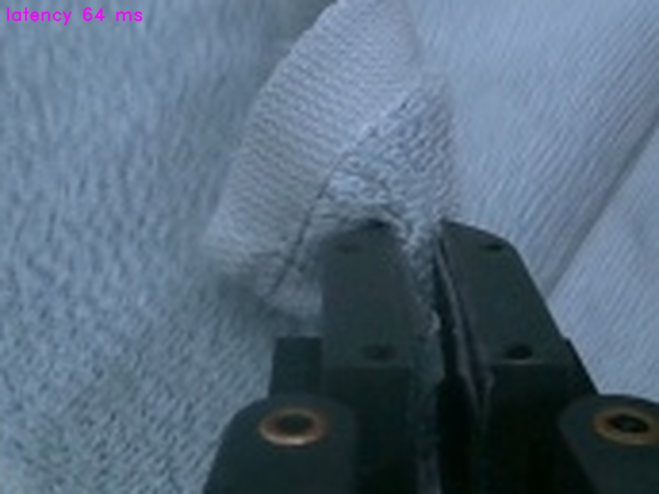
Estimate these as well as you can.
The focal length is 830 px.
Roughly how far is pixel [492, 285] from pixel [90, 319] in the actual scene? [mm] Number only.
58

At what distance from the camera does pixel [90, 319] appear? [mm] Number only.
117

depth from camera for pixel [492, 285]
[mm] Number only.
89

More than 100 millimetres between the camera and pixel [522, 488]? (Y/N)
N

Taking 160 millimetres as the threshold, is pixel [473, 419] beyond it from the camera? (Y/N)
N

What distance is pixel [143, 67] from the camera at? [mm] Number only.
149

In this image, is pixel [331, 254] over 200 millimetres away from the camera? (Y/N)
N

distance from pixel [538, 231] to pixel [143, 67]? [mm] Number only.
79

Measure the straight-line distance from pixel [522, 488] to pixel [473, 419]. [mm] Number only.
7

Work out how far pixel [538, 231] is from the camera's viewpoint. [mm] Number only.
158

